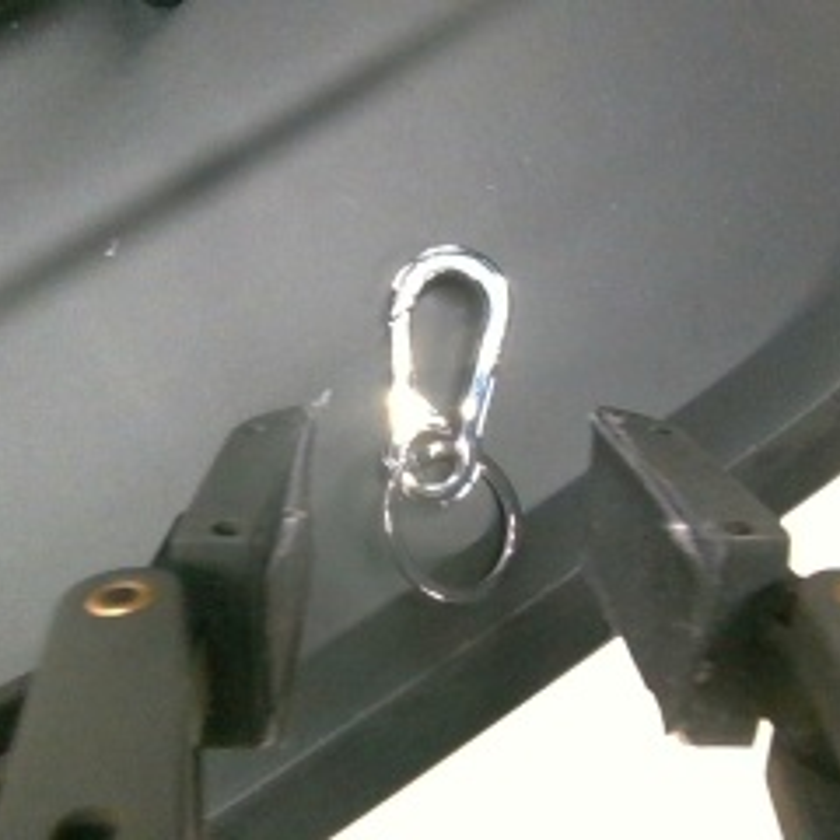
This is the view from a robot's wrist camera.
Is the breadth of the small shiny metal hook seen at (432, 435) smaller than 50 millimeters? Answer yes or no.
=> Yes
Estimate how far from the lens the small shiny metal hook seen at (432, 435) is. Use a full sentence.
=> The small shiny metal hook seen at (432, 435) appears at a camera distance of 14.7 centimeters.
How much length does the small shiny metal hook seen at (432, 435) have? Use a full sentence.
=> From one end to the other, the small shiny metal hook seen at (432, 435) is roughly 4.9 centimeters.
